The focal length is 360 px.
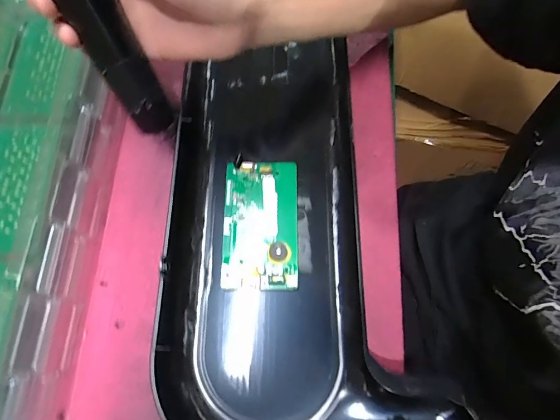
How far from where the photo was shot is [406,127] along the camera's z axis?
64.7 centimetres

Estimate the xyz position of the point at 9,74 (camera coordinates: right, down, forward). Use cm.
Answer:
(-23.7, -11.8, 31.6)

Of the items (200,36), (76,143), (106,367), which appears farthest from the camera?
(76,143)

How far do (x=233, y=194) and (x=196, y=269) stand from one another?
0.068 metres

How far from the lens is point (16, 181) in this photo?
11.08 inches

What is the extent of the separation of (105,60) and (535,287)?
0.388 meters

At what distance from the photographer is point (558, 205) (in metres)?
0.301

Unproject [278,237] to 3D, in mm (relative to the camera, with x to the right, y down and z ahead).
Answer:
(-1, 22, 292)

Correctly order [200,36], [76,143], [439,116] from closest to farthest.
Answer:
1. [200,36]
2. [76,143]
3. [439,116]

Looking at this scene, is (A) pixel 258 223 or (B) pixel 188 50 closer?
(B) pixel 188 50

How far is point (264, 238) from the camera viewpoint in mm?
292

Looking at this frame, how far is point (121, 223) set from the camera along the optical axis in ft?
0.995

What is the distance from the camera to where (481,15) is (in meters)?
0.293

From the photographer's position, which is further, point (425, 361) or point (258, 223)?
point (425, 361)

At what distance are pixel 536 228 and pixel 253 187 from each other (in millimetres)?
253

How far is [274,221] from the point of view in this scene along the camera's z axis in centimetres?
29.6

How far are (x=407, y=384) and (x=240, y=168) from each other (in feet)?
0.677

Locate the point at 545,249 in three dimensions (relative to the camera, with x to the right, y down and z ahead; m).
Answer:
(0.230, 0.034, 0.311)

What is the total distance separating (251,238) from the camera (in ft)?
0.960

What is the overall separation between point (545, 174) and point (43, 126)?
413 mm

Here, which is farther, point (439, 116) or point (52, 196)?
point (439, 116)

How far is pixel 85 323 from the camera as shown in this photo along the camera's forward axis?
282 millimetres

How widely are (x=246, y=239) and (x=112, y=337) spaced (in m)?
0.127
